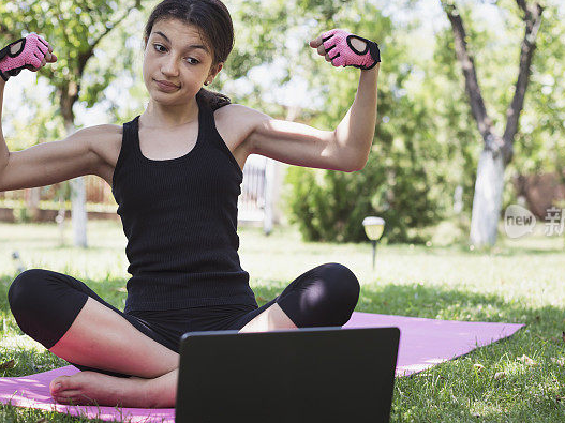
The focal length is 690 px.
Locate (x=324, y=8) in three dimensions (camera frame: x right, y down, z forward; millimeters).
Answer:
(662, -3208, 10895)

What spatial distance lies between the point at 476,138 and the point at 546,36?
336cm

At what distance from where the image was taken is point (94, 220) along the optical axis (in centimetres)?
1822

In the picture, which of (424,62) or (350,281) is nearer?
(350,281)

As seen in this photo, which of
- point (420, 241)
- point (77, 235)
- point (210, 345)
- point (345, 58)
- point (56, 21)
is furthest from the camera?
point (420, 241)

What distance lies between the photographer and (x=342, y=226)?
12.2 meters

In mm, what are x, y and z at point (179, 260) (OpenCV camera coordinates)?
(-338, 163, 2285)

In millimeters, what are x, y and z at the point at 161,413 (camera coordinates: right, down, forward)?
(-385, 646, 2208)

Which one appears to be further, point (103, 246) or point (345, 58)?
point (103, 246)

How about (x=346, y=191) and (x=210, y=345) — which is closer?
(x=210, y=345)

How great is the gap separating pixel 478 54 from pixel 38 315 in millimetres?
18125

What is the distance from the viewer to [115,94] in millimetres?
18716

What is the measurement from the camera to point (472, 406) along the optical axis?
2.36 meters

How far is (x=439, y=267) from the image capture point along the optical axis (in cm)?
751

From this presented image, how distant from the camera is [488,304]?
4.86 meters

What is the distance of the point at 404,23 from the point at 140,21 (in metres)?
6.55

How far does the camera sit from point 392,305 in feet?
16.0

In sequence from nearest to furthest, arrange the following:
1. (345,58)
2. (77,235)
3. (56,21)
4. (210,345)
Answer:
(210,345), (345,58), (56,21), (77,235)

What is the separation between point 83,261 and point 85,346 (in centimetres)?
567

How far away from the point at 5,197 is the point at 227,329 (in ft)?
56.7

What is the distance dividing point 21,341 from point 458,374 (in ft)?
7.16

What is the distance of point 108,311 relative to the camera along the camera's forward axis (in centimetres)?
219

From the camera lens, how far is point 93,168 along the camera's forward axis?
2.46 m
